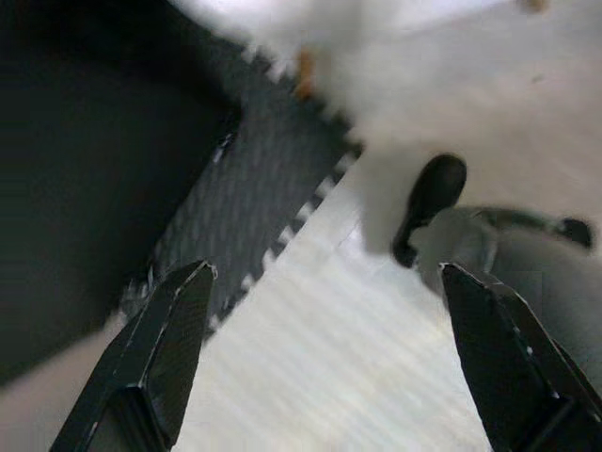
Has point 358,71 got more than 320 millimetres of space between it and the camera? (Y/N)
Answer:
Y.
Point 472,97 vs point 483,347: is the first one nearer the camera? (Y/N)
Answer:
N.
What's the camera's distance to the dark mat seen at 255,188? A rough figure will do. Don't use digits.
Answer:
Six hundred twenty-seven millimetres.
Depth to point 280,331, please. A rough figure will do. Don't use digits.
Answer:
Six hundred eighty-six millimetres.
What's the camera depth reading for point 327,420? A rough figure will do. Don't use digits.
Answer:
Six hundred eighty-eight millimetres.
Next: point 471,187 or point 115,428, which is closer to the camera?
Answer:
Point 115,428.
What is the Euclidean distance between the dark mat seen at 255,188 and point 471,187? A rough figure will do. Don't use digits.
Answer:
Three hundred forty-two millimetres.
